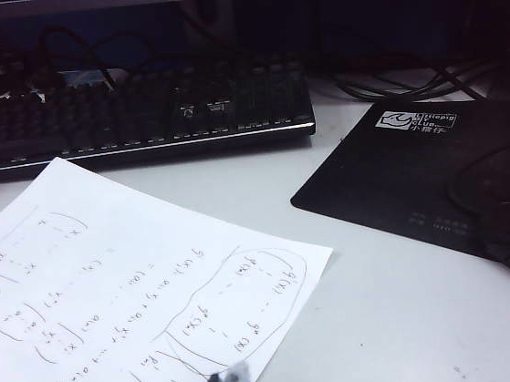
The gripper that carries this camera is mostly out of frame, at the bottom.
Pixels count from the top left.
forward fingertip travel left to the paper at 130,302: 14.5cm.
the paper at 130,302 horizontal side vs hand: Left.
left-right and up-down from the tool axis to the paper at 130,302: Left 8.3cm; down 11.3cm.
